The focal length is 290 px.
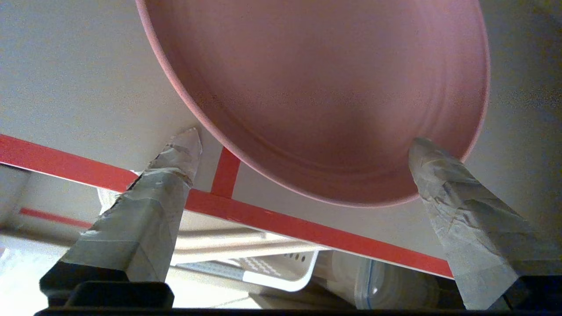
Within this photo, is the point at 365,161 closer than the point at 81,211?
Yes

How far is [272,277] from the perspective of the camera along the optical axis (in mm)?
336

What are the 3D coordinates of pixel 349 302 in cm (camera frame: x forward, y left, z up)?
(42.8, -10.0, -20.8)

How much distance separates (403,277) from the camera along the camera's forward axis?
0.417m

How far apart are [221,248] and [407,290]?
0.331 meters

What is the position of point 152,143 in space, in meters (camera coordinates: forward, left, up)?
(0.126, 0.058, 0.009)

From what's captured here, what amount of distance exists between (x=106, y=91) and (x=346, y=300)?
424 millimetres

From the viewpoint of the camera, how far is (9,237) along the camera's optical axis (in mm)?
366

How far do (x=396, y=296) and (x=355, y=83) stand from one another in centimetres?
35.9

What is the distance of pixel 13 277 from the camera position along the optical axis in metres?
0.454

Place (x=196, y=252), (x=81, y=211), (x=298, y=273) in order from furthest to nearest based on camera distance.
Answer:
1. (x=81, y=211)
2. (x=298, y=273)
3. (x=196, y=252)

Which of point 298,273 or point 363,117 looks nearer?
point 363,117

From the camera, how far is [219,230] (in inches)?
8.17

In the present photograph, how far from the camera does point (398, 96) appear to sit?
16.5 centimetres

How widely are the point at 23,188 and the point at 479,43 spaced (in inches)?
22.59

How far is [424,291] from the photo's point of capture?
1.411 ft

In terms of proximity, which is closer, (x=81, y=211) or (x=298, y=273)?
(x=298, y=273)

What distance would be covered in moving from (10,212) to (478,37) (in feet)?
1.838

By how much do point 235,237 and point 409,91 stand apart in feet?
0.494

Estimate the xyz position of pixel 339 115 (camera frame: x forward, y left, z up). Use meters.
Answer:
(0.158, -0.031, 0.027)

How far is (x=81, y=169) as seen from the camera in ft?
0.390

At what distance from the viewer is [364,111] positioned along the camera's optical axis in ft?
0.529

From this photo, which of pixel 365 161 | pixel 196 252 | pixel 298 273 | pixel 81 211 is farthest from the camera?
pixel 81 211
